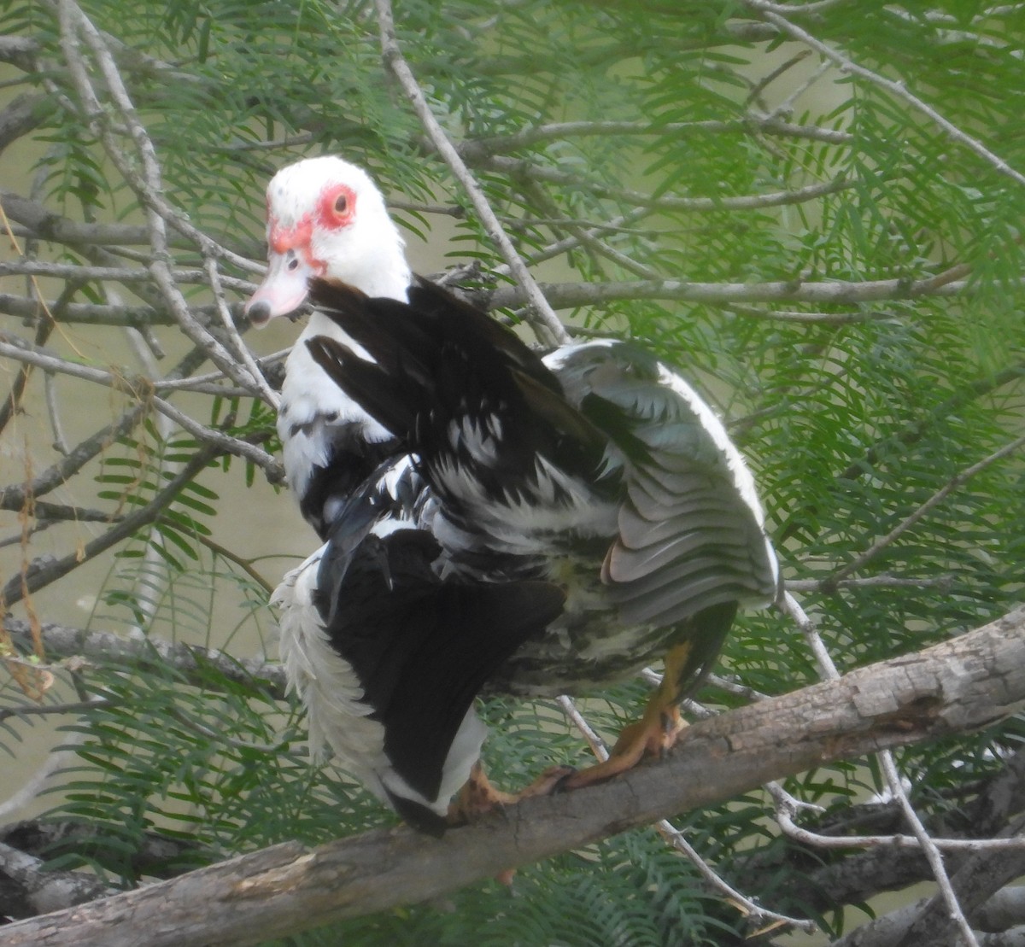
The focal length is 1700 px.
Does the muscovy duck near (483, 506) measure less than 20 centimetres from side to side? Yes or no?
no
Estimate the distance from the camera to the muscovy duck near (483, 506). (in centimeters) Round it. Write numbers in words.
one hundred four centimetres
